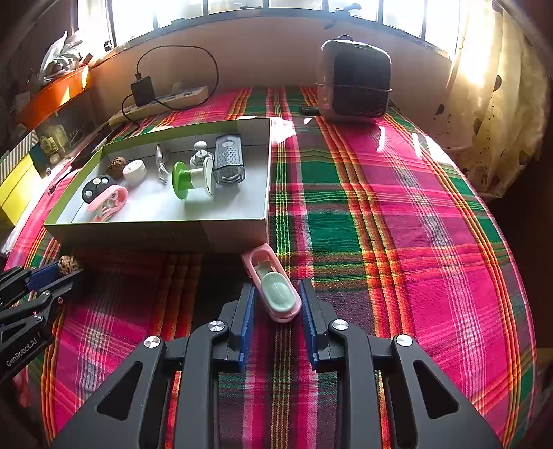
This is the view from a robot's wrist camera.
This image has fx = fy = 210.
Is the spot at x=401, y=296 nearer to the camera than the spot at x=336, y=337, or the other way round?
spot at x=336, y=337
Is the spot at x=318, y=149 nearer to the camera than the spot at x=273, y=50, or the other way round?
spot at x=318, y=149
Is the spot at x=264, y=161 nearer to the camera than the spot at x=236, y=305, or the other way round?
spot at x=236, y=305
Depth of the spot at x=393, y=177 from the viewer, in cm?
20.1
